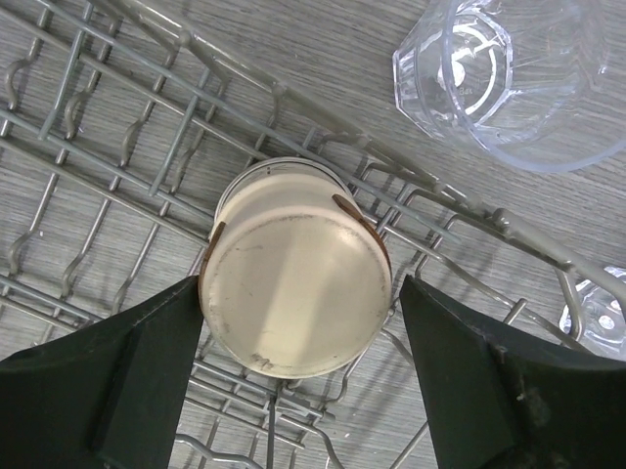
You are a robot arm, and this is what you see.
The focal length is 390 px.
Operator: Could you estimate how far the surface at [390, 160] is from the camera?
Robot: Roughly 21.4 cm.
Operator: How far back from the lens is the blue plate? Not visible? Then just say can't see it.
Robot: can't see it
Operator: Locate a tan cup with one point. Not visible? Then just say can't see it.
Robot: [293, 264]
